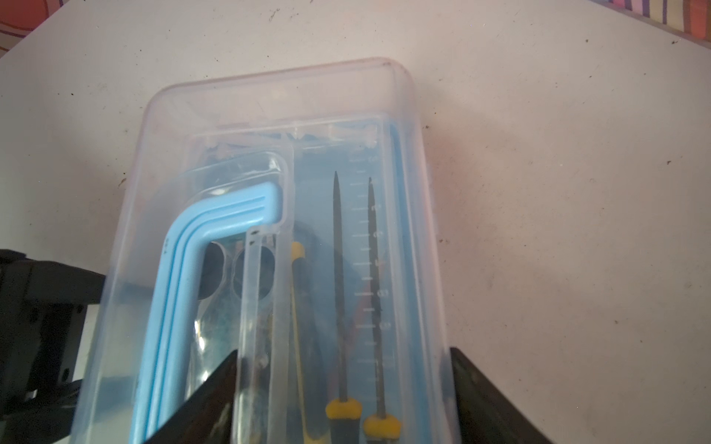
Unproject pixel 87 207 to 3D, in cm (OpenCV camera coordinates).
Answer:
(-27.7, -1.5, 27.1)

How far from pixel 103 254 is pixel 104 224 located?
3.1 centimetres

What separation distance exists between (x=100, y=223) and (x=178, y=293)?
0.25 m

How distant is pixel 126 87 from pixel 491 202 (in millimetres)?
441

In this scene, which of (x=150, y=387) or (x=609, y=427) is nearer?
(x=150, y=387)

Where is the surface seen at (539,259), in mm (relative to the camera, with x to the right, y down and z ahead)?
(160, 29, 200)

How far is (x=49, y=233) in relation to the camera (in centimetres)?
26.8

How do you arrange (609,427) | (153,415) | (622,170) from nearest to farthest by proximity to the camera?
1. (153,415)
2. (609,427)
3. (622,170)

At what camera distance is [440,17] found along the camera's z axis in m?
0.28

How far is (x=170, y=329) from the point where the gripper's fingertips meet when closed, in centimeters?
6.7

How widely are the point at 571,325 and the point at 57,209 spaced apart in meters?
0.50

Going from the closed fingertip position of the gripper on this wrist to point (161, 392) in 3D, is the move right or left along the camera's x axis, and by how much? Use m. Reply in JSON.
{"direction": "left", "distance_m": 0.065}

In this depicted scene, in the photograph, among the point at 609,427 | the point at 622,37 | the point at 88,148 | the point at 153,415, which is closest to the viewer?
the point at 153,415

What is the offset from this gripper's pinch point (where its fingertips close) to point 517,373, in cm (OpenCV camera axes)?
(13.0, 5.4, 8.6)

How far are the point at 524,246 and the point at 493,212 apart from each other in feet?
0.11

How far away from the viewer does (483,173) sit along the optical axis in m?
0.23

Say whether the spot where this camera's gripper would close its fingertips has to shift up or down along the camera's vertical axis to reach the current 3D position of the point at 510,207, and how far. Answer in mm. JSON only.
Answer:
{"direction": "up", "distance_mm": 62}

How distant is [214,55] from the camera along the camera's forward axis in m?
0.31

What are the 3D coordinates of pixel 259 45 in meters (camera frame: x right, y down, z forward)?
(-0.102, -0.204, 0.306)

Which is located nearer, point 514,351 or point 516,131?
point 514,351

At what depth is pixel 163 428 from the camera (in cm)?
6.1

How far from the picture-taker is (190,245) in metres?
0.11

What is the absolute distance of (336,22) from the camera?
0.30 m

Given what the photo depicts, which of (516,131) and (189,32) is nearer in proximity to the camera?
(516,131)

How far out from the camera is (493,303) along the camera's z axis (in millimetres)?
195

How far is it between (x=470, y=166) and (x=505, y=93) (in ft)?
0.28

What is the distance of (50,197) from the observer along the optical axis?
28.1 cm
